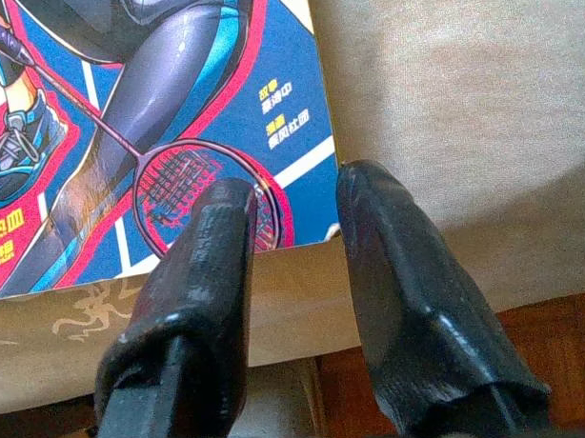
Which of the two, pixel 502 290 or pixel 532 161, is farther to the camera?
pixel 502 290

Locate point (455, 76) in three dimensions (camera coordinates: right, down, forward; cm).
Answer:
(4.9, -4.3, 11.4)

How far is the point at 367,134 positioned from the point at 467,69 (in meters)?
0.035

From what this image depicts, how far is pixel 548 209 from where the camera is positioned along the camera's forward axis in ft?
0.386

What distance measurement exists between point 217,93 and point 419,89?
0.203 feet

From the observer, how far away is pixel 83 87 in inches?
4.77

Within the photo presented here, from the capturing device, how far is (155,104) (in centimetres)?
11.8

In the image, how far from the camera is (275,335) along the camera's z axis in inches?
5.71

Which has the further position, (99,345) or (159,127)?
(99,345)

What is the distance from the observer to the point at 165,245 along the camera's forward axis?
11.9 centimetres

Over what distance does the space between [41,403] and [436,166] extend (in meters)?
0.189

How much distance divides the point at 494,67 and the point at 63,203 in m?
0.143

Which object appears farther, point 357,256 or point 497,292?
point 497,292

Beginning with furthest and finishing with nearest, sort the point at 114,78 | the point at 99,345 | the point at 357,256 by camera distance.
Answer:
the point at 99,345 > the point at 114,78 > the point at 357,256

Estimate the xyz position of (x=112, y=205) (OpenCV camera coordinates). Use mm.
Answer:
(-59, -4, 122)

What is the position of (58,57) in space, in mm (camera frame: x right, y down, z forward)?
(-76, -52, 121)

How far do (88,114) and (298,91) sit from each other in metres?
0.069

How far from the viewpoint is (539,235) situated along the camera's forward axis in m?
0.123

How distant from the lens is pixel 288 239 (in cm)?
11.1

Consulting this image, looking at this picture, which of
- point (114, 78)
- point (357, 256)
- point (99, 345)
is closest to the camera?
point (357, 256)

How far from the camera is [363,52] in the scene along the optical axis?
4.62 inches

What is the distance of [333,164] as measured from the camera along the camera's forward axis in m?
0.107

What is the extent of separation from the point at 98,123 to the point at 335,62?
79 millimetres
